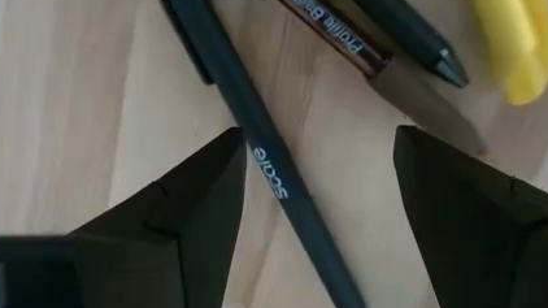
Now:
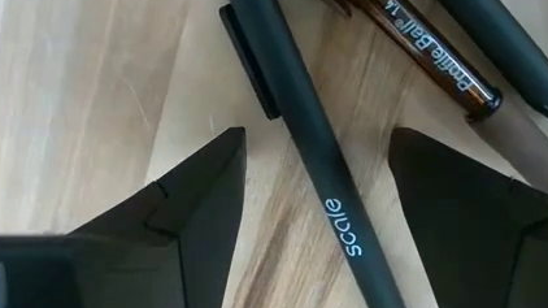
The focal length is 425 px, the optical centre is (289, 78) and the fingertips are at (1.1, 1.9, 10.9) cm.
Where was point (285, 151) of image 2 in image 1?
[219, 110]
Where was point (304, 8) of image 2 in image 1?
out of view
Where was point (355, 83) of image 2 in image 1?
[275, 54]
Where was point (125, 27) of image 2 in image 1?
[91, 17]
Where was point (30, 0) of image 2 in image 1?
out of view
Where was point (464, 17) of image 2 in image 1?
out of view
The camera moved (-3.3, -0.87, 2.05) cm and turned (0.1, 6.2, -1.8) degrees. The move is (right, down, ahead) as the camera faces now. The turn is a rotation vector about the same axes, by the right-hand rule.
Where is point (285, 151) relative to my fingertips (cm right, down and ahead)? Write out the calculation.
Match in image 1: (219, 110)
Lens distortion: small
With the camera's turn undone = (219, 110) rotated by (-0.1, -6.2, 1.8) degrees = (170, 109)
Disparity in x = 170 - 285 = -115 px
Pixels from centre = 170 - 289 = -119 px
Depth = (focal length * move right - pixels from centre * move ahead) / disparity = (425 * (-3.3) - (-119) * 2.05) / (-115) = (-1402.5 - (-243.95)) / (-115) = -1158.55 / (-115) = 10.1 cm
Right of the camera = (x - centre x) * depth / focal length = (285 - 289) * 10.1 / 425 = -0.1 cm
Down from the camera = (y - centre y) * depth / focal length = (151 - 78) * 10.1 / 425 = 1.7 cm
From the fingertips = (right, down, depth) - fingertips = (-0.1, 1.7, 10.1) - (1.1, 1.9, 10.9) = (-1.2, -0.2, -0.8) cm
Between the fingers? yes
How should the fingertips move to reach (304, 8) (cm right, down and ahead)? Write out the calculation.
Match in image 1: out of view, so can't triangulate
Estimated depth ≈ 9.6 cm
Right of the camera = (x - centre x) * depth / focal length = (304 - 289) * 9.6 / 425 = 0.3 cm
Down from the camera = (y - centre y) * depth / focal length = (8 - 78) * 9.6 / 425 = -1.6 cm
From the fingertips = (right, down, depth) - fingertips = (0.3, -1.6, 9.6) - (1.1, 1.9, 10.9) = (-0.8, -3.5, -1.3) cm
Between the fingers? no
